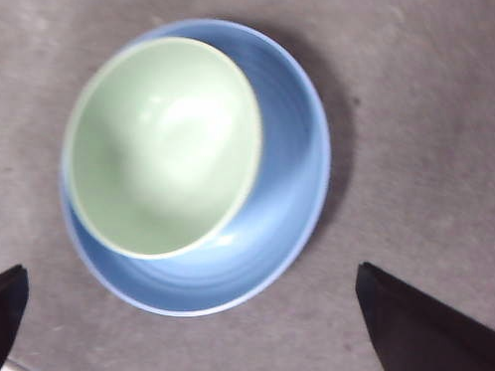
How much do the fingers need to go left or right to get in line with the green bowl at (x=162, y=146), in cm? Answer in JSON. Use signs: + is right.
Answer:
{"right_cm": -2.2}
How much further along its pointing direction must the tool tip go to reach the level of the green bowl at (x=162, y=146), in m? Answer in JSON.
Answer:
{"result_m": 0.212}
